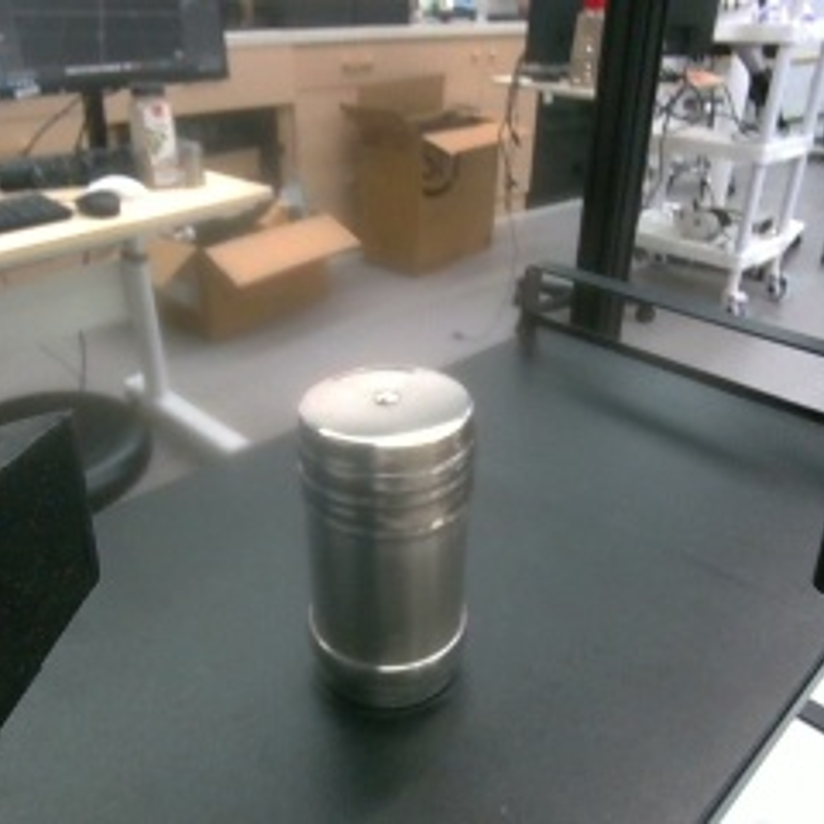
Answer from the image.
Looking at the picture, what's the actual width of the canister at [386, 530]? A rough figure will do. Around 4 cm across.
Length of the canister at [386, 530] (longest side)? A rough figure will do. About 9 cm, I think.
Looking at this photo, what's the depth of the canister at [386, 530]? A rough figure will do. 16 cm, roughly.
